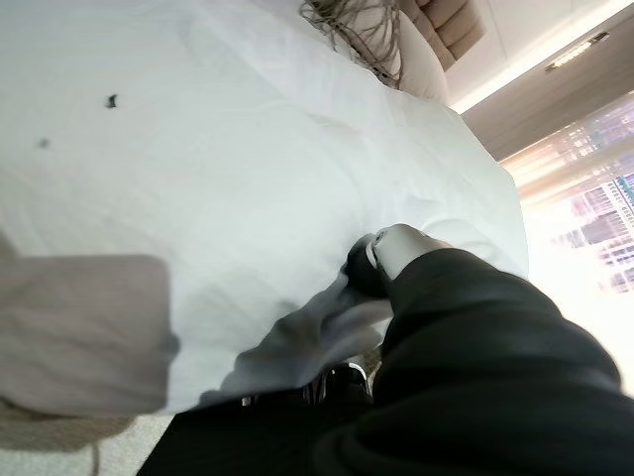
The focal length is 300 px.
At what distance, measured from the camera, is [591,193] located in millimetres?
1811

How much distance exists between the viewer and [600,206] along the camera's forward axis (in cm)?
177.7

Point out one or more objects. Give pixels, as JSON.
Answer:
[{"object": "white cloth", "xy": [198, 149]}]

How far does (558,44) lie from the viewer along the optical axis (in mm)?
1648

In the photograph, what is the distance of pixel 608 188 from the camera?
1.75m

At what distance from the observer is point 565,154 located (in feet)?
6.28
